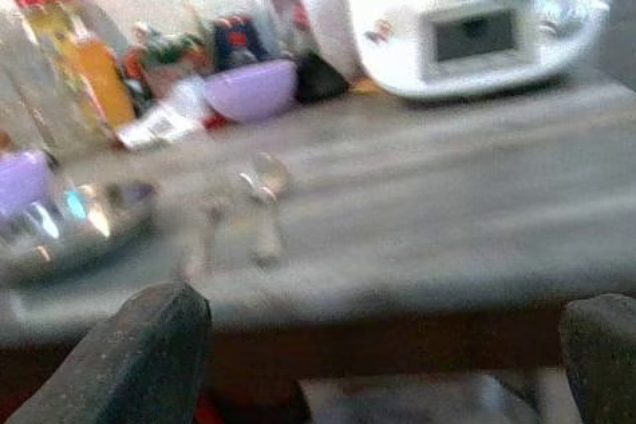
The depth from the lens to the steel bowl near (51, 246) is 449 mm.
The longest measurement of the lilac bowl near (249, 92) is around 132 mm.
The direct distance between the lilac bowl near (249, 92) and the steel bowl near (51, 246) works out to 430 mm.
